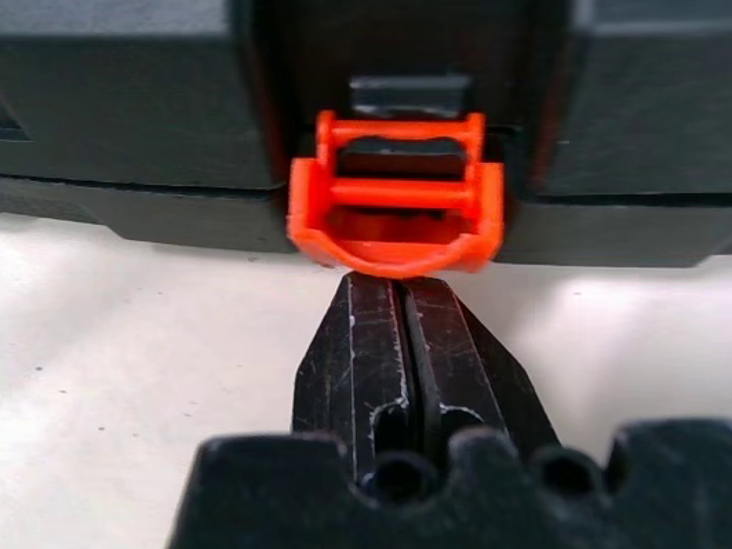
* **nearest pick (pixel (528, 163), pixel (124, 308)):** Pixel (528, 163)
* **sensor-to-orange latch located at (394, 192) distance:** 78 mm
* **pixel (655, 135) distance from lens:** 63 mm
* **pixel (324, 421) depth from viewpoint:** 63 mm
